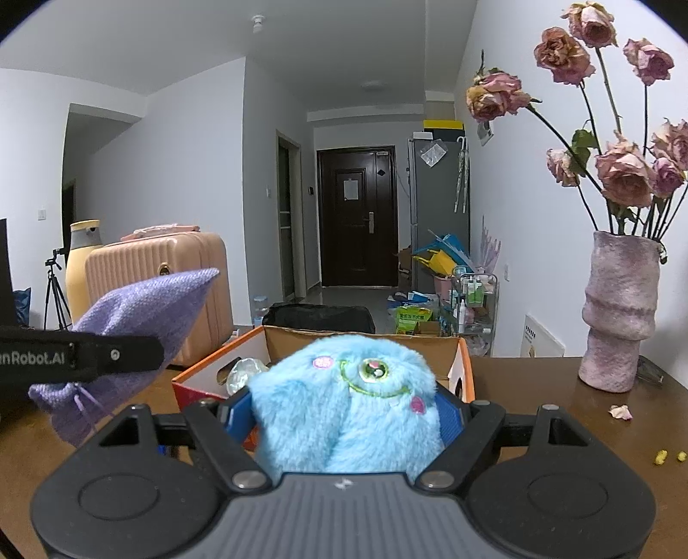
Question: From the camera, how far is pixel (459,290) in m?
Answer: 1.92 m

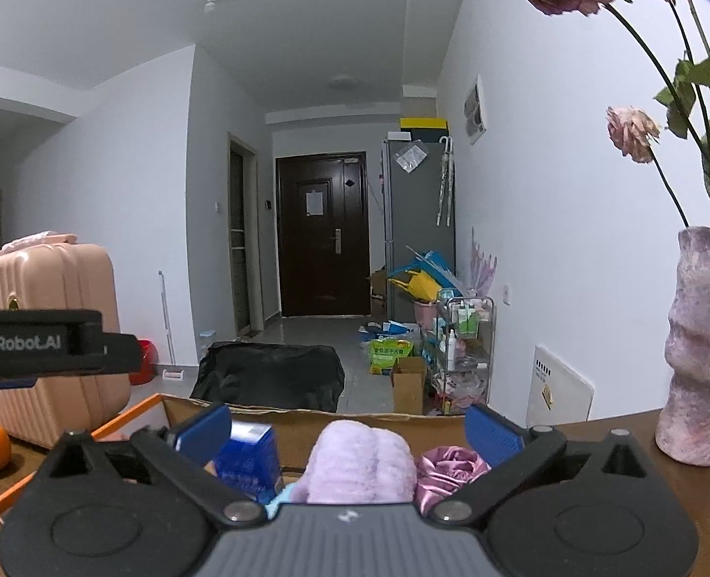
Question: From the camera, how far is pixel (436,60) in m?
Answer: 2.63 m

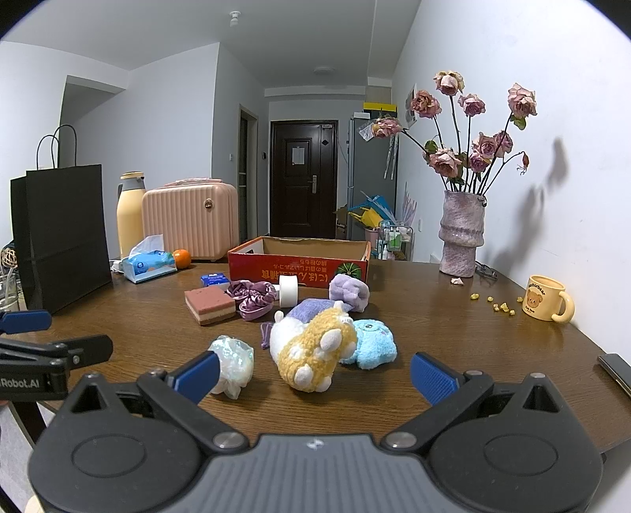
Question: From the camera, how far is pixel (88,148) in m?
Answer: 2.77 m

